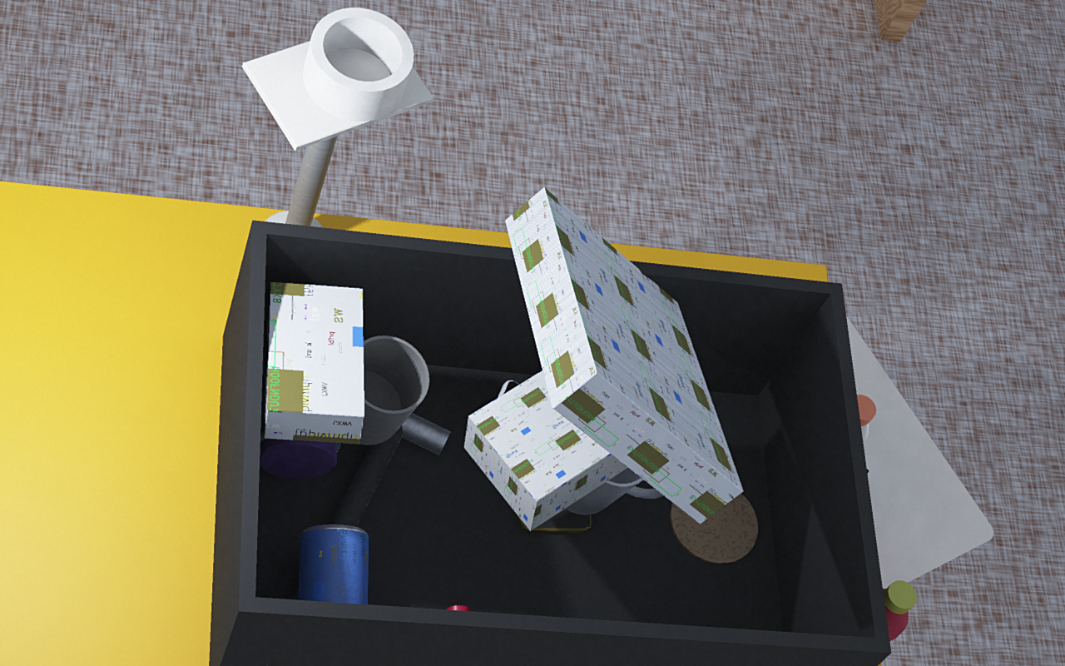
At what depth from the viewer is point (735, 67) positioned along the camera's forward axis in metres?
3.56

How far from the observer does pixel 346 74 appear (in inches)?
79.46

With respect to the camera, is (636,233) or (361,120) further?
(636,233)

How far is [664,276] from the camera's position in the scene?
208.0cm

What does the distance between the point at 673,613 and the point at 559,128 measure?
141.0 centimetres

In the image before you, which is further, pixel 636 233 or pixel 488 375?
pixel 636 233

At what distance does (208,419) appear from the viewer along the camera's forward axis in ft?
6.96

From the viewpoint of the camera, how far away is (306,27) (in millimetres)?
3376

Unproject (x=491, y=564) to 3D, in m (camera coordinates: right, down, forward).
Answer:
(-0.042, 0.234, 2.114)

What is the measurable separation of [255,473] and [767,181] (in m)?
1.76

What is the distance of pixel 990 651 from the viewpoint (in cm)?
310.9

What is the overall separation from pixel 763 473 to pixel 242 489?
2.116 feet

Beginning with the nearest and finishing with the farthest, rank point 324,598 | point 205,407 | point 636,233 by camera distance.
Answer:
1. point 324,598
2. point 205,407
3. point 636,233

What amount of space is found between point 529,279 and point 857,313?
1530 mm

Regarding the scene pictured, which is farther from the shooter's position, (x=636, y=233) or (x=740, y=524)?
(x=636, y=233)

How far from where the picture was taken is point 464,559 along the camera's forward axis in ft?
6.92

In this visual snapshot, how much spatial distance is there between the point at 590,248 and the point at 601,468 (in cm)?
20.9

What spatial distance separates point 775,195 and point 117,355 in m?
1.57

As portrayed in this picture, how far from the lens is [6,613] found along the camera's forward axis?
6.447ft

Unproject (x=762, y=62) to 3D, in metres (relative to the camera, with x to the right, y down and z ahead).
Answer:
(0.394, -0.463, 3.587)

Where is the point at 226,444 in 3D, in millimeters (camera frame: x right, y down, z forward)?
(-295, 108, 2024)

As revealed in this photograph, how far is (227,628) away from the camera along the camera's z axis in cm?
186.0

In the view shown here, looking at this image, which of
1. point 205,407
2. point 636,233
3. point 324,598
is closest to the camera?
point 324,598
